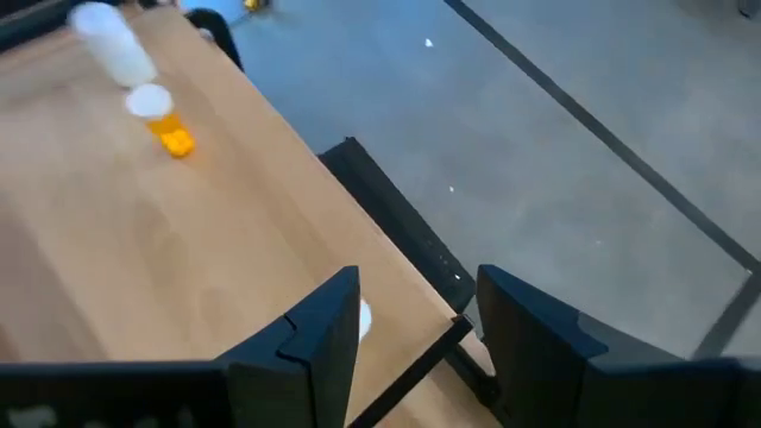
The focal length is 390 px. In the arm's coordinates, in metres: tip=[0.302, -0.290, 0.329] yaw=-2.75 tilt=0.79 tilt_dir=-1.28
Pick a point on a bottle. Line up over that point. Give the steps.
Bottle: at (96, 18)
Going straight down, the gripper lands at: (376, 345)
Gap right in the image ≈ -0.217 m
Gap up in the image ≈ 0.217 m
Image right, in the arm's axes = (cos(yaw), sin(yaw)) = (cos(-2.75), sin(-2.75)) = (-0.924, -0.382)
Image up, in the arm's axes = (-sin(yaw), cos(yaw)) = (0.382, -0.924)
Move = gap right * image right + gap up * image up = -0.217 * (-0.924, -0.382) + 0.217 * (0.382, -0.924) = (0.283, -0.118) m
New position = tip + move = (0.302, -0.290) + (0.283, -0.118) = (0.585, -0.408) m
Distance to move = sqrt(0.283^2 + (-0.118)^2) = 0.307 m
Lined up already (within 0.02 m)? 0.307 >= 0.02, so no
